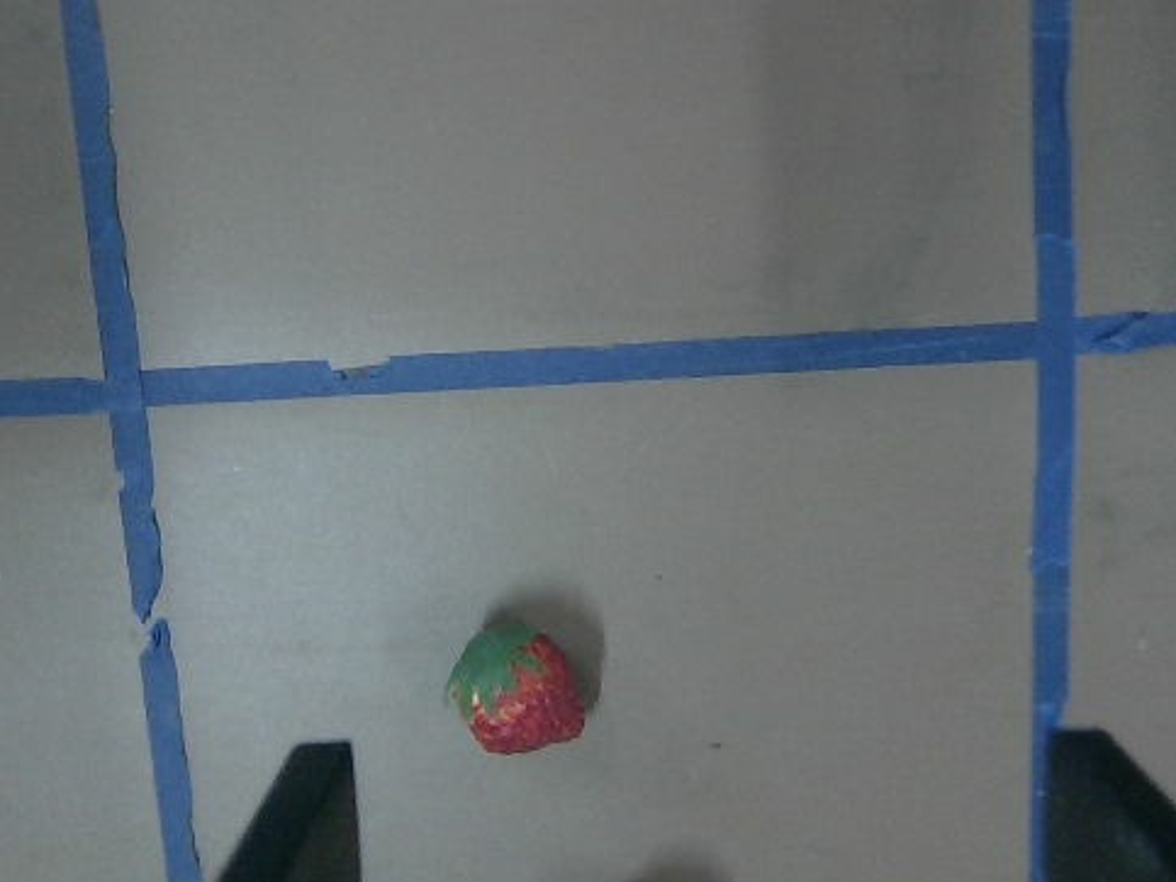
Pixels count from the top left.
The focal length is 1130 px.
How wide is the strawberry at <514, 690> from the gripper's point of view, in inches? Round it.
1 inch.
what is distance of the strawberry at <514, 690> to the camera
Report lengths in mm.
280 millimeters.
